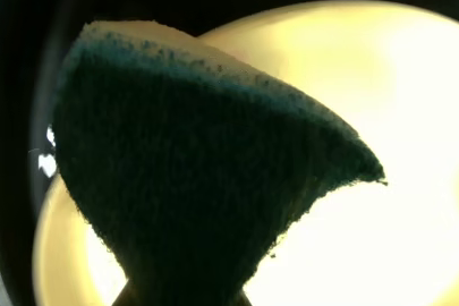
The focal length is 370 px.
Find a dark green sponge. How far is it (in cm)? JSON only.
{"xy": [203, 153], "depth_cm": 6.2}
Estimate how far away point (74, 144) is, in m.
0.07
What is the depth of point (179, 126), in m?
0.06
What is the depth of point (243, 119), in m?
0.06
